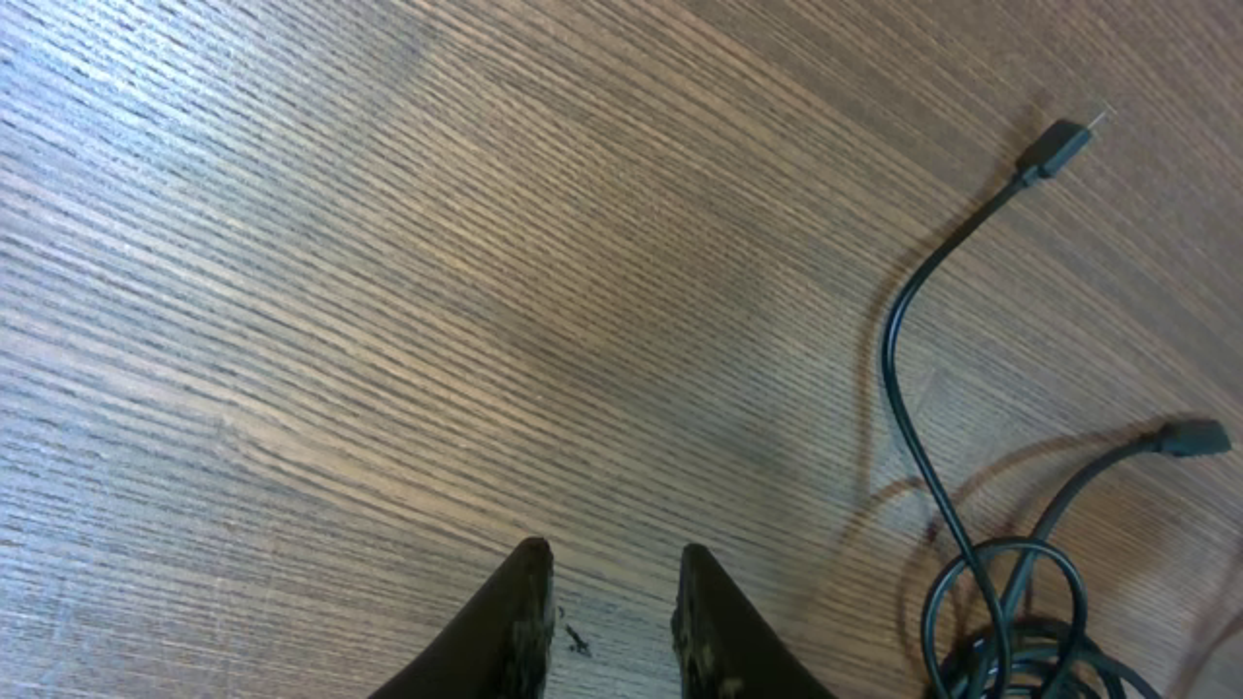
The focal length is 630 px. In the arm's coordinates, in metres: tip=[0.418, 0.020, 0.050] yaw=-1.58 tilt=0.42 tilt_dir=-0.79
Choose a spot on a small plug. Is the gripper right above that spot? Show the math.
Small plug: pixel (1189, 437)
Going straight down, the gripper lands at: (541, 449)
Error right in the picture ≈ 0.234 m
Error up in the picture ≈ -0.017 m
Picture right, in the arm's axes = (cos(yaw), sin(yaw)) = (cos(-1.58), sin(-1.58)) = (-0.009, -1.000)
Picture up, in the arm's axes = (-sin(yaw), cos(yaw)) = (1.000, -0.009)
Move = error right * picture right + error up * picture up = 0.234 * (-0.009, -1.000) + (-0.017) * (1.000, -0.009) = (-0.019, -0.234) m
Target = tip + move = (0.418, 0.020) + (-0.019, -0.234) = (0.399, -0.214) m
Distance to move = sqrt((-0.019)^2 + (-0.234)^2) = 0.235 m
Lined up (within 0.02 m)? 0.235 >= 0.02, so no
